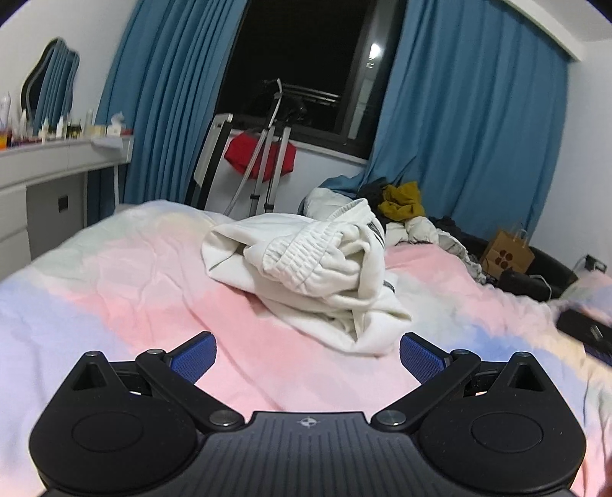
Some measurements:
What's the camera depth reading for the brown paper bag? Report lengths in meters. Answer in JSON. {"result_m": 1.49}
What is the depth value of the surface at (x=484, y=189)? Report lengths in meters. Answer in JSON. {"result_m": 1.48}
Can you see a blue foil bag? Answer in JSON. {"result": false}
